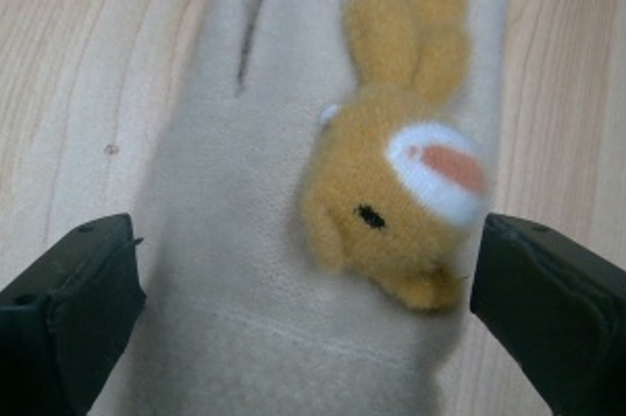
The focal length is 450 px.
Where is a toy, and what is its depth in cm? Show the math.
Pixel: (394, 188)
Edge pixels: (324, 128), (476, 163)
Apparent size = sqrt((476 - 324)^2 + (163 - 128)^2) = 156 px
Physical size ≈ 3.1 cm
Distance = focal length * physical size / apparent size = 450 * 3.1 / 156 = 8.9 cm
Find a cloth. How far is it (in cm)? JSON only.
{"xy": [269, 400], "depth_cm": 8.6}
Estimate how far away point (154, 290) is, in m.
0.10
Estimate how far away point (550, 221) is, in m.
0.14
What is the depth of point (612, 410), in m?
0.07
